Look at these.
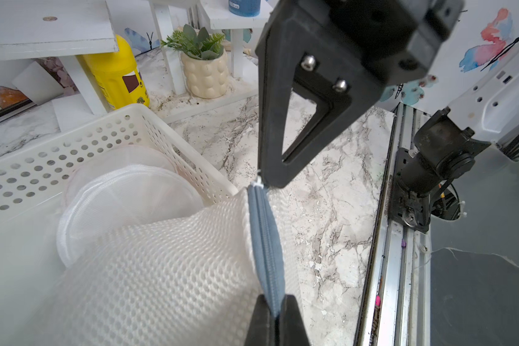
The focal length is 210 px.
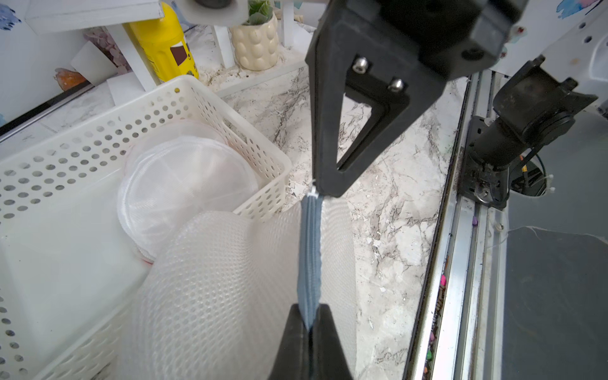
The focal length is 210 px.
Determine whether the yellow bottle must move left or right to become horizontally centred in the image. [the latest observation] right
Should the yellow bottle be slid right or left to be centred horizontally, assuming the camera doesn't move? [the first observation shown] right
